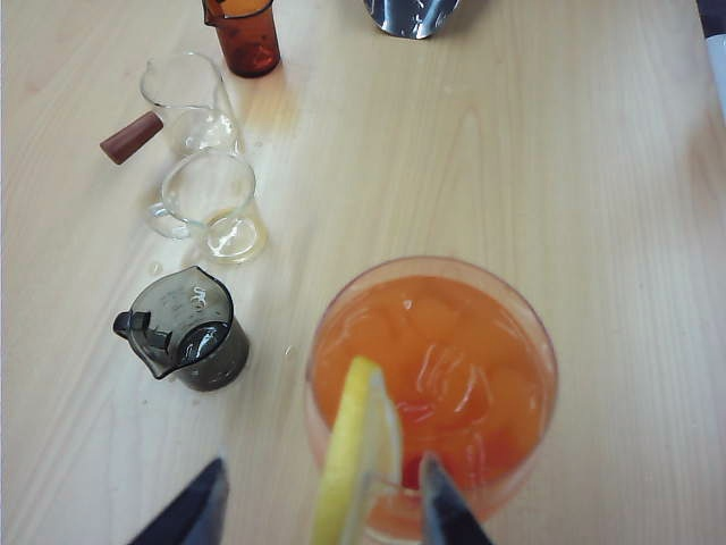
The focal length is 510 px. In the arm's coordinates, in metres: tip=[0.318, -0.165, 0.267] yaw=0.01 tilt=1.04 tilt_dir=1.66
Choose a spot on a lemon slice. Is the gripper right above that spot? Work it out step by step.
Lemon slice: pixel (364, 447)
Spot straight below the gripper: (322, 480)
Offset right in the picture ≈ 0.006 m
Offset up in the picture ≈ 0.008 m
Picture right, in the arm's axes = (cos(yaw), sin(yaw)) = (cos(0.01), sin(0.01)) = (1.000, 0.010)
Picture up, in the arm's axes = (-sin(yaw), cos(yaw)) = (-0.010, 1.000)
Move = offset right * picture right + offset up * picture up = 0.006 * (1.000, 0.010) + 0.008 * (-0.010, 1.000) = (0.006, 0.008) m
Goal = tip + move = (0.318, -0.165) + (0.006, 0.008) = (0.324, -0.157) m
Distance to move = sqrt(0.006^2 + 0.008^2) = 0.010 m
Lined up (within 0.02 m)? 0.010 < 0.02, so yes
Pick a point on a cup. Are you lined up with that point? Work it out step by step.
Cup: pixel (208, 204)
Spot straight below the gripper: (322, 480)
Offset right in the picture ≈ -0.149 m
Offset up in the picture ≈ 0.232 m
Picture right, in the arm's axes = (cos(yaw), sin(yaw)) = (cos(0.01), sin(0.01)) = (1.000, 0.010)
Picture up, in the arm's axes = (-sin(yaw), cos(yaw)) = (-0.010, 1.000)
Move = offset right * picture right + offset up * picture up = -0.149 * (1.000, 0.010) + 0.232 * (-0.010, 1.000) = (-0.151, 0.231) m
Goal = tip + move = (0.318, -0.165) + (-0.151, 0.231) = (0.167, 0.066) m
Distance to move = sqrt((-0.151)^2 + 0.231^2) = 0.276 m
Lined up (within 0.02 m)? 0.276 >= 0.02, so no
